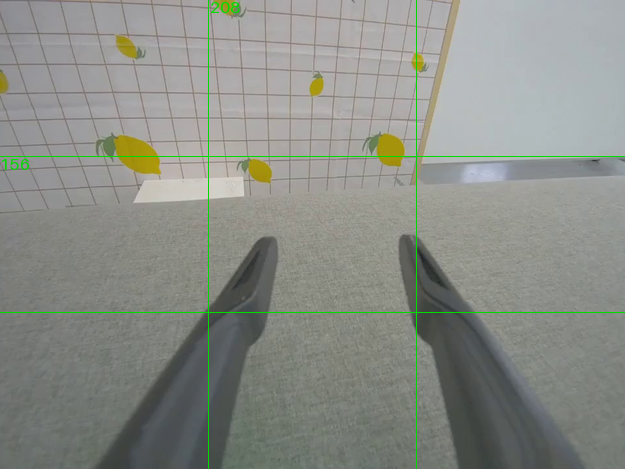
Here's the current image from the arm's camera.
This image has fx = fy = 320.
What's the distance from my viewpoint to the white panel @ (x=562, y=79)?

99.8 cm

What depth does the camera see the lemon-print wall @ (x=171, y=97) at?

63.1 cm

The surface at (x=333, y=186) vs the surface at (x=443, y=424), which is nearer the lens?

the surface at (x=443, y=424)

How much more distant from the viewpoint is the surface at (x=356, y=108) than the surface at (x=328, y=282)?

54.0 cm

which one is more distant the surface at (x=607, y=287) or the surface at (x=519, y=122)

the surface at (x=519, y=122)

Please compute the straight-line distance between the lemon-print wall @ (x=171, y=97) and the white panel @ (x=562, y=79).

121.0 cm

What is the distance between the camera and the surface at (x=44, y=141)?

62.8 cm

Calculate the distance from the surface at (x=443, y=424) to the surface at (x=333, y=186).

73.0 cm

